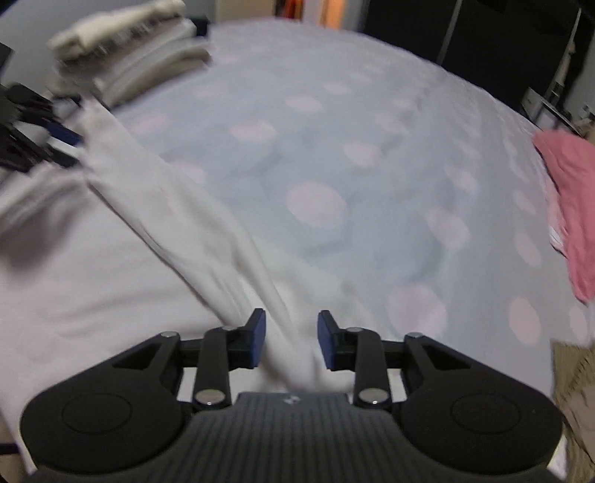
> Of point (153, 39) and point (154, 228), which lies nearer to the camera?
point (154, 228)
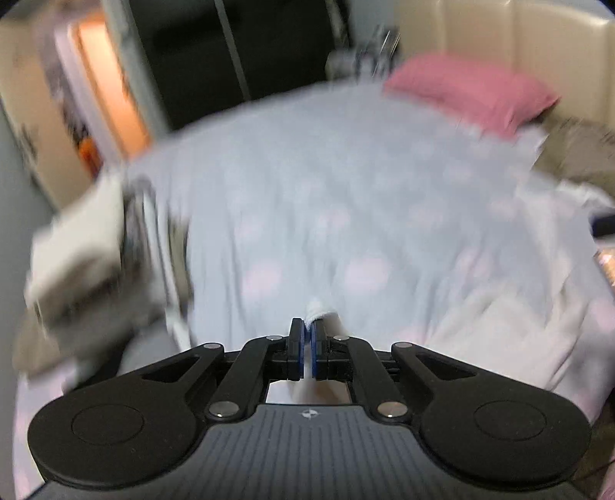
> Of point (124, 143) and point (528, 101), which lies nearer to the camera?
point (528, 101)
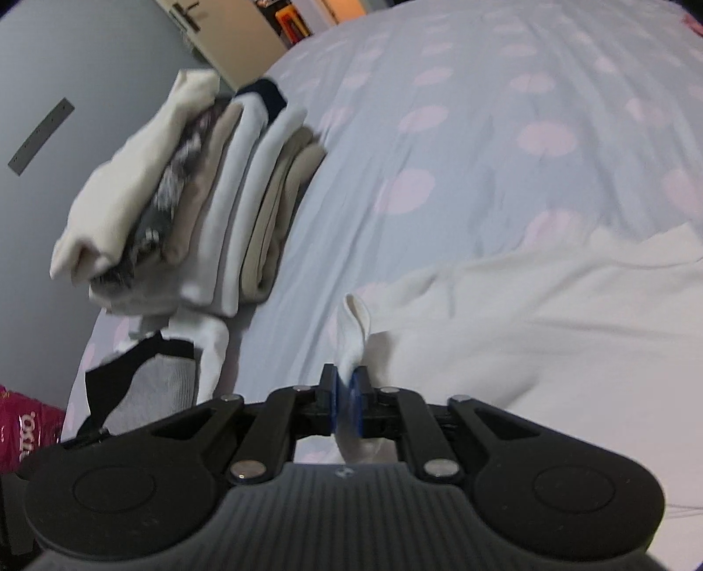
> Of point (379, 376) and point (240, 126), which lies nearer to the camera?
point (379, 376)
